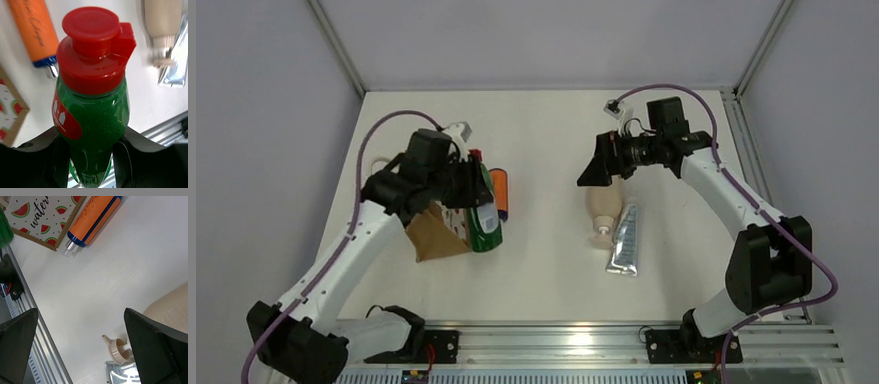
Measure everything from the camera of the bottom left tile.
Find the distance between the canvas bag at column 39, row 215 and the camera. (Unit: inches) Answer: 15.2
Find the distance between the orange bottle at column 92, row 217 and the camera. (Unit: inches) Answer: 12.8
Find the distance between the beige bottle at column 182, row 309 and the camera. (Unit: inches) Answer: 8.2
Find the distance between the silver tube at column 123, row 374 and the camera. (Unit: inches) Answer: 11.2
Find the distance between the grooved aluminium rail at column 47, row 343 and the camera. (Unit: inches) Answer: 17.7
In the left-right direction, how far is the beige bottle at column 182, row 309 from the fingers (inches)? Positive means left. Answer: -5.5
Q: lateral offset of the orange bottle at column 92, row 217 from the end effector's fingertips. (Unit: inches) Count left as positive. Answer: -1.0
